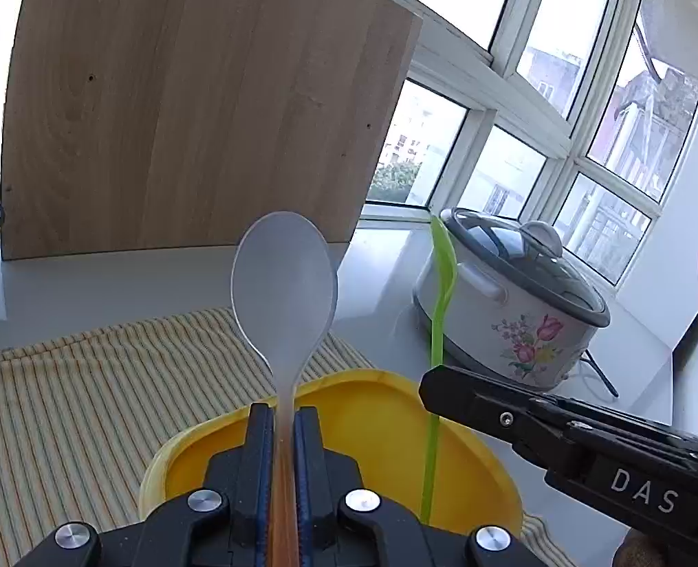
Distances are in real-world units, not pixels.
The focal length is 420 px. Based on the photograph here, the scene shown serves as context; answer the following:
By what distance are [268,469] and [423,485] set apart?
0.137 metres

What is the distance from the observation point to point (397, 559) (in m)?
0.060

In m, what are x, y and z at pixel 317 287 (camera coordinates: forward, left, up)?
(0.145, 0.011, -0.001)

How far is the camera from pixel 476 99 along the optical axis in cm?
90.5

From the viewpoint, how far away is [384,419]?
0.671 ft

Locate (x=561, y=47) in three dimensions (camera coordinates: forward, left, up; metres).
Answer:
(1.207, -0.790, 0.840)

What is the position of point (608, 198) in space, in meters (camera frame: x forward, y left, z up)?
(1.532, -1.113, 0.370)

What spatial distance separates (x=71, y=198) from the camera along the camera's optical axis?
383mm

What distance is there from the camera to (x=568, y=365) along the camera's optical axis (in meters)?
0.498

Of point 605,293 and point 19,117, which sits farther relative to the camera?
point 605,293

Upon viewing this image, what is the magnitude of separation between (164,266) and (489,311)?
1.253 feet

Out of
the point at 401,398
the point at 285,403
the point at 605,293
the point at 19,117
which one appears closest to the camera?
the point at 285,403

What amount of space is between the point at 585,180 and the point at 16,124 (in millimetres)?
1912

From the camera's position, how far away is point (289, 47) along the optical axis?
47.3cm

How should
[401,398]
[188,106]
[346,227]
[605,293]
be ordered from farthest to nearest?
[605,293] → [346,227] → [188,106] → [401,398]

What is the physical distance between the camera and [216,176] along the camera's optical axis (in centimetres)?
50.4

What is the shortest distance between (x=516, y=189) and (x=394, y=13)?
117.8 cm

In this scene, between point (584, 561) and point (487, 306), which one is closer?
point (584, 561)

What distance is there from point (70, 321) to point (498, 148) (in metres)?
1.271

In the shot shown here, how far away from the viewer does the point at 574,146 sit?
5.200 feet

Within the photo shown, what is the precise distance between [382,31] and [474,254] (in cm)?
36.1

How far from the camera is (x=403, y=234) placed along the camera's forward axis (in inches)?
35.93

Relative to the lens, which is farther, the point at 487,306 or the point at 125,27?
the point at 487,306
